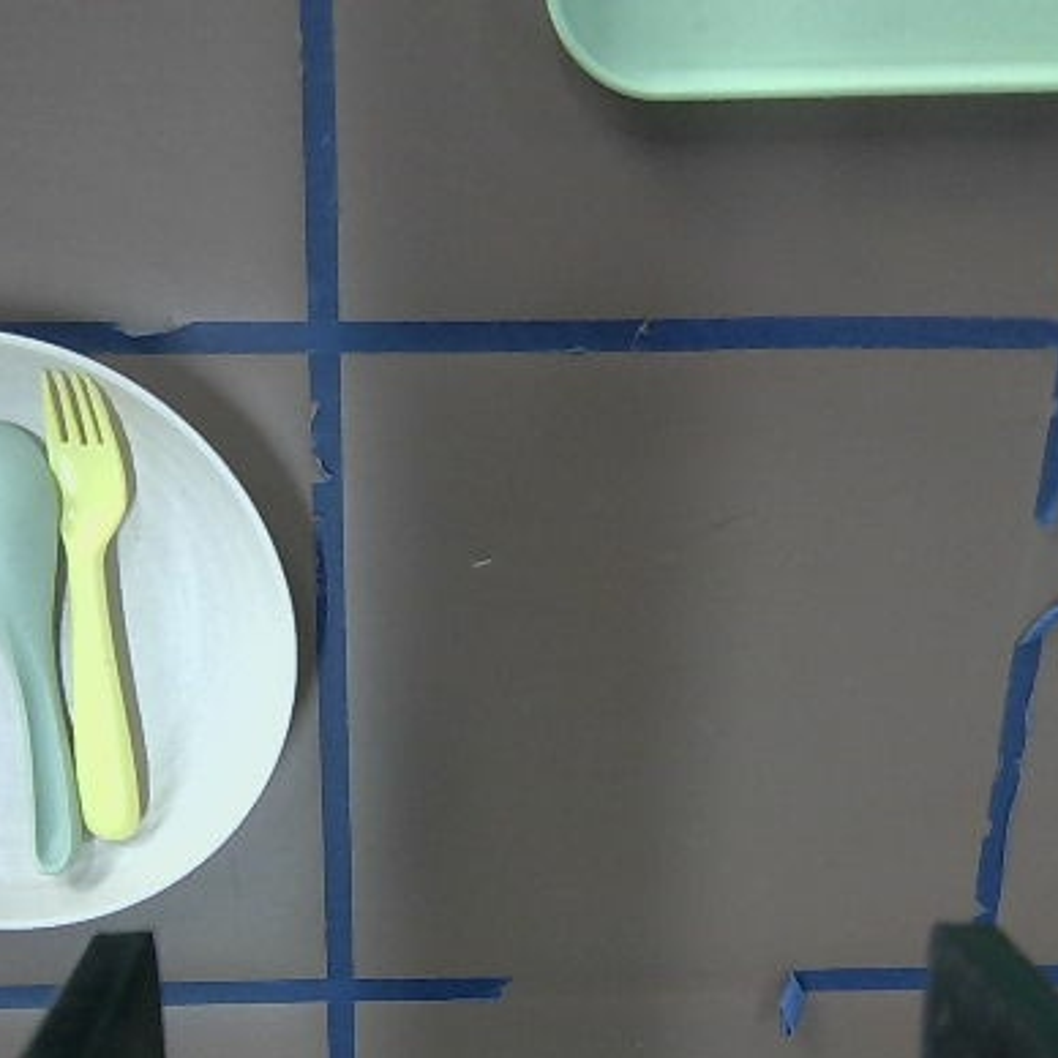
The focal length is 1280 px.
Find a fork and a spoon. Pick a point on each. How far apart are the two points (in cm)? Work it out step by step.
Fork: pixel (83, 443), depth ~ 39.7 cm
Spoon: pixel (4, 511), depth ~ 40.7 cm
Difference across the image ~ 3.4 cm
Depth difference = 40.7 - 39.7 = 1.0 cm
Total distance = sqrt(difference across the image**2 + depth difference**2) = sqrt(3.4**2 + 1.0**2) = 3.5 cm
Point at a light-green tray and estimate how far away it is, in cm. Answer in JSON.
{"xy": [647, 47], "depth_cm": 37.5}
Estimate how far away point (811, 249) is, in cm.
39.7
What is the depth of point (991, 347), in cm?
40.8
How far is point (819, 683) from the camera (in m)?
0.442
